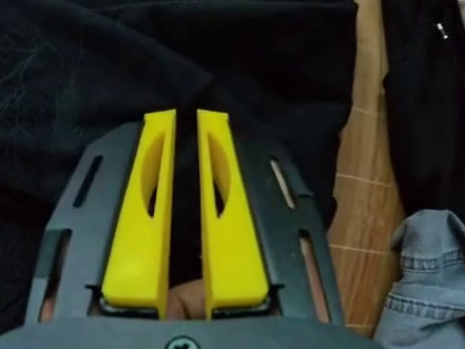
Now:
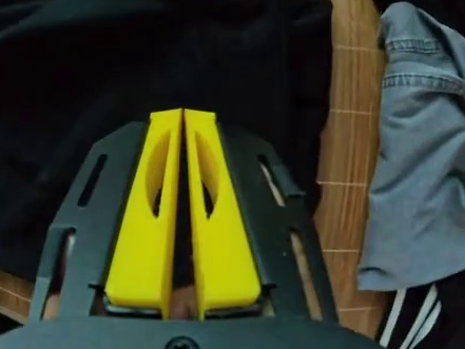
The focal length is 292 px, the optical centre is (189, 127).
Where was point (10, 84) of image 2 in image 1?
out of view
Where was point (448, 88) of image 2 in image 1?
[460, 315]
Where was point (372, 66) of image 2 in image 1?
[379, 272]
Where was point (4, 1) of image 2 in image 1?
out of view
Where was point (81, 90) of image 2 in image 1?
[19, 234]
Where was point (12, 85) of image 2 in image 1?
out of view
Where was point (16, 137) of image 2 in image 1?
out of view
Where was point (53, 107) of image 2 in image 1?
out of view
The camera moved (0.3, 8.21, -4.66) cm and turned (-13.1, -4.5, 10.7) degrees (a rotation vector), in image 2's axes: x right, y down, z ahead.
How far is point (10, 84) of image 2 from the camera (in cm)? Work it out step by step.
Same point in image 1: out of view, so can't triangulate
Estimated depth ≈ 25.0 cm
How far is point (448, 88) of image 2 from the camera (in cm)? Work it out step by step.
Same point in image 1: (460, 315)
Lens distortion: too large to triangulate
Estimated depth ≈ 15.8 cm
